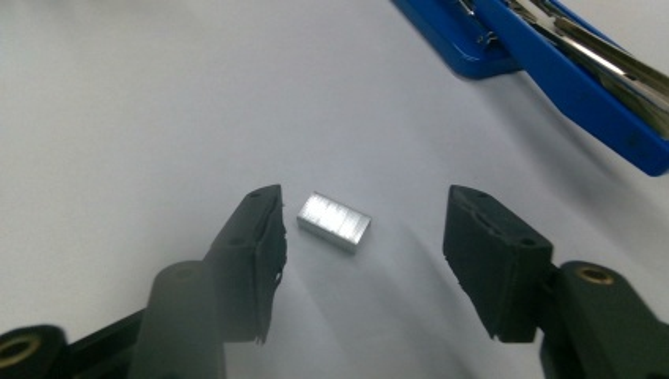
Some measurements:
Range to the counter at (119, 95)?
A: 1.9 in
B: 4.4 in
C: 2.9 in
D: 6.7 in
D
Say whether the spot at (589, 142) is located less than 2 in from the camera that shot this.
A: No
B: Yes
A
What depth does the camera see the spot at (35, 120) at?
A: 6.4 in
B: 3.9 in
A
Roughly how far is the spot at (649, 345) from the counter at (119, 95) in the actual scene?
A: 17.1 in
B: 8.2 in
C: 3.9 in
B
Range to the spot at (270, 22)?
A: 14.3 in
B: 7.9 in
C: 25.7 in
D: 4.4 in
B
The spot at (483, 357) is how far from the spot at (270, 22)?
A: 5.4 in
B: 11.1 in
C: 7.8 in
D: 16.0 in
C
